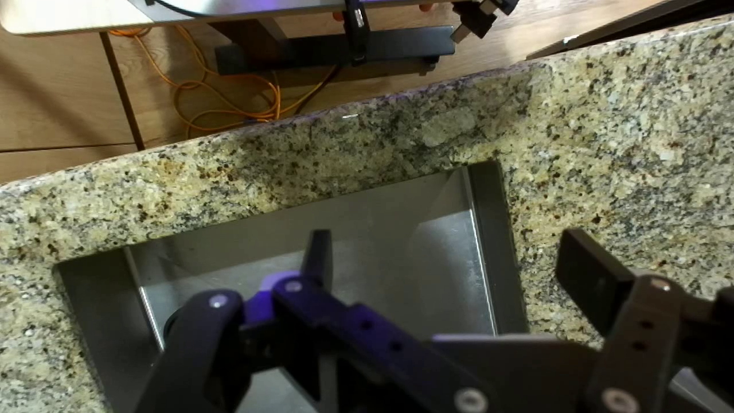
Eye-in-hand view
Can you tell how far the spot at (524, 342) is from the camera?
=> 3.9 in
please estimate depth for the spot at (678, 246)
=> 21.0 in
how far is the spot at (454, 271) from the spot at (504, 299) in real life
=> 3.7 in
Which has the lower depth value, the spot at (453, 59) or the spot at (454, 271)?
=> The spot at (454, 271)
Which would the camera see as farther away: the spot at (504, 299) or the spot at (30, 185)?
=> The spot at (504, 299)
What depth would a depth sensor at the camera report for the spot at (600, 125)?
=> 19.7 in
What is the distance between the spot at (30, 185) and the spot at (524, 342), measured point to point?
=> 22.7 in
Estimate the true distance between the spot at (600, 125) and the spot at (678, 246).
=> 7.5 in
